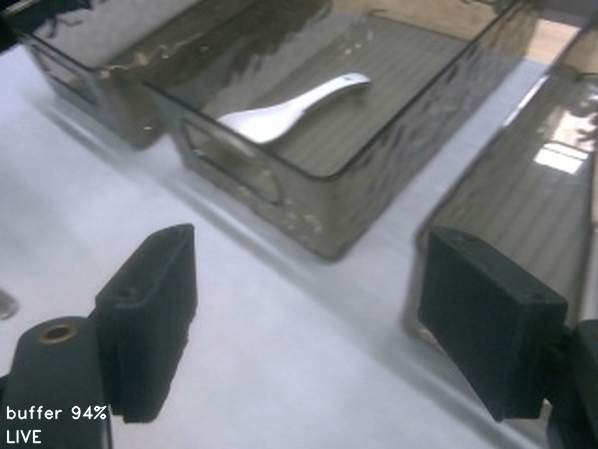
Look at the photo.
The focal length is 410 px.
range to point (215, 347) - 8.7 inches
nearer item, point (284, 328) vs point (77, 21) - Point (284, 328)
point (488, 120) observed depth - 11.9 inches
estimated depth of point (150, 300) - 2.6 inches
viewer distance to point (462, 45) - 14.0 inches
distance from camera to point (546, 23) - 14.5 inches
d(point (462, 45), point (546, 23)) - 3.3 inches
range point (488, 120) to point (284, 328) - 8.3 inches
